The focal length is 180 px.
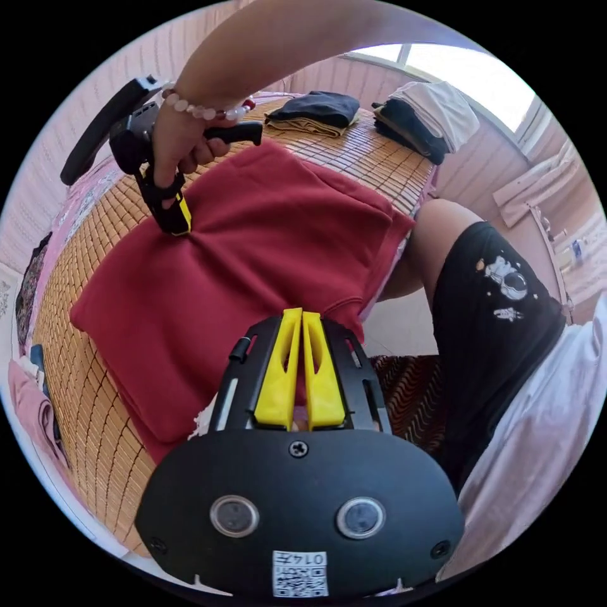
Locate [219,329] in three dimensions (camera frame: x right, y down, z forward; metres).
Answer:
(-0.086, 0.020, 0.165)

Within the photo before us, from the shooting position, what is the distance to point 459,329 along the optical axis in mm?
172

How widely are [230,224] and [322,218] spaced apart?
4.35 inches

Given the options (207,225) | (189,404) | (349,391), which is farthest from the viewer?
(207,225)

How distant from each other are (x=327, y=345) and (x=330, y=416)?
40mm

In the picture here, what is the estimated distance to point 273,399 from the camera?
6.6 cm

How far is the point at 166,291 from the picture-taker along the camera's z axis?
0.169 m

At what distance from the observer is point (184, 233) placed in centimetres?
18.5

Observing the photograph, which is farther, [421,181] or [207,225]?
[421,181]

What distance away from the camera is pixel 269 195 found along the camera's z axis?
0.633ft

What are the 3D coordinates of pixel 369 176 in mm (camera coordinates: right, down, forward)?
(126, -260, 278)

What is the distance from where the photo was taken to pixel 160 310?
16.4 centimetres

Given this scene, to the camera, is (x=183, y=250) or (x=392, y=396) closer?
(x=183, y=250)

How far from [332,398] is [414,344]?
82.7 cm

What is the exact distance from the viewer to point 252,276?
0.592 ft

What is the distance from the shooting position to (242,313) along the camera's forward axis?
0.175m

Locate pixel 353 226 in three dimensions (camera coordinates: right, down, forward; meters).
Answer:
(0.058, -0.099, 0.195)

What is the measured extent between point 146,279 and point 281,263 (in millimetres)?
178

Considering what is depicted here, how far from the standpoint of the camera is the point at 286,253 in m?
0.191

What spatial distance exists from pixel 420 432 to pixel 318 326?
0.285m

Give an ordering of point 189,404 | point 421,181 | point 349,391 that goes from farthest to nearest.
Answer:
point 421,181, point 189,404, point 349,391

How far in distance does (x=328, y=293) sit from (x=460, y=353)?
18.3 cm

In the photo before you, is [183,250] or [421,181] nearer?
[183,250]
